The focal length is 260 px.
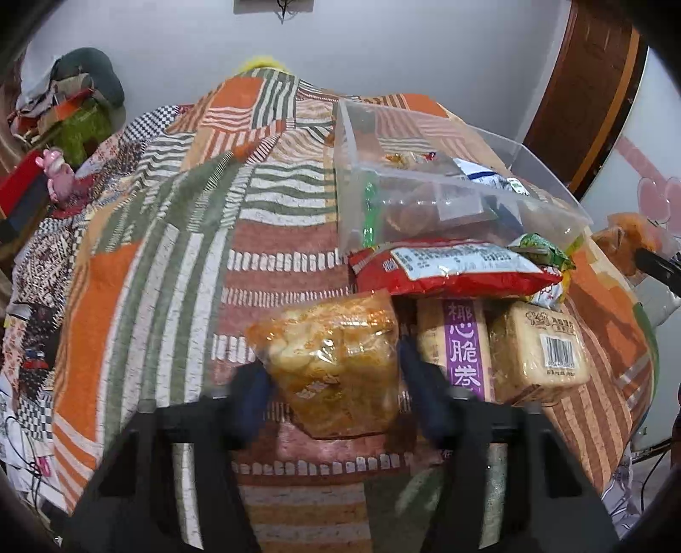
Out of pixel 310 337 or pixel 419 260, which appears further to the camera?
pixel 419 260

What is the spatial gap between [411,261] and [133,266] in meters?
0.194

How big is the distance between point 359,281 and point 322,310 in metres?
0.049

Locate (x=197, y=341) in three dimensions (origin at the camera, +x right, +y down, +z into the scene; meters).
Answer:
(-0.092, 0.043, 0.146)

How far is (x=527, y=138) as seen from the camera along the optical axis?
1609 millimetres

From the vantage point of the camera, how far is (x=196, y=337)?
0.483ft

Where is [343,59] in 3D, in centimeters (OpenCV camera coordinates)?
(1.4, -123.1, 111.6)

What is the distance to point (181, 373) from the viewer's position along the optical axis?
5.22 inches

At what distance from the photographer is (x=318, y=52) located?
3.455 feet

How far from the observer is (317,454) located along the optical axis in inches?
4.57

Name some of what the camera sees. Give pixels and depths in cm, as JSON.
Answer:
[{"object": "pale biscuit pack", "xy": [462, 349], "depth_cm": 12.5}, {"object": "red packet", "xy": [447, 272], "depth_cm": 11.5}]

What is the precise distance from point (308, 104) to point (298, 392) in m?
0.582

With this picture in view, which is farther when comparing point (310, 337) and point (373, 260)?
point (373, 260)

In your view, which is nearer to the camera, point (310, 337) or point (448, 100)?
point (310, 337)

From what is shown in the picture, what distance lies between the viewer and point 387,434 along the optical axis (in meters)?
0.122

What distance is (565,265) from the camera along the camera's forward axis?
160 mm

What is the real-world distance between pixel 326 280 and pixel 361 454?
0.117 m

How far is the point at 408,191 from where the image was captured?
0.151 meters
